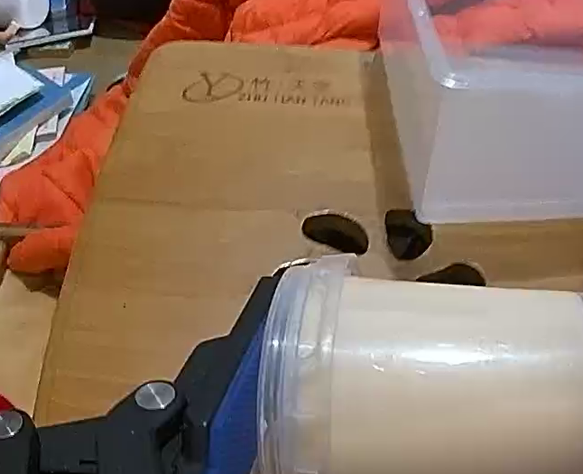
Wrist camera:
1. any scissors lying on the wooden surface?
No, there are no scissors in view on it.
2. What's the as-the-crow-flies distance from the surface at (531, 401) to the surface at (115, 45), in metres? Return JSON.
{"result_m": 0.967}
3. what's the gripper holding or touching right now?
a clear round plastic tub with cream-coloured contents
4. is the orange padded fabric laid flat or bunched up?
It's bunched up around the edge of the wooden surface.
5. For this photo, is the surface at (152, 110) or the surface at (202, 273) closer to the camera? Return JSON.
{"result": "surface at (202, 273)"}
